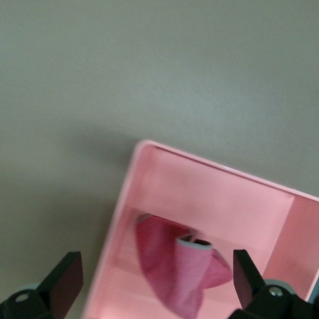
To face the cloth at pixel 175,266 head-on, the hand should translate eleven millimetres to the right and eighty-five millimetres down.
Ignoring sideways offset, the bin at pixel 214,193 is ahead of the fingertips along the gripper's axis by two hundred ten millimetres.
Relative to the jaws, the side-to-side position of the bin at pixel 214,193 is sixty-nine millimetres to the right.
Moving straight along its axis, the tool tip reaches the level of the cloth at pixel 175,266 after one hundred thirty-seven millimetres.
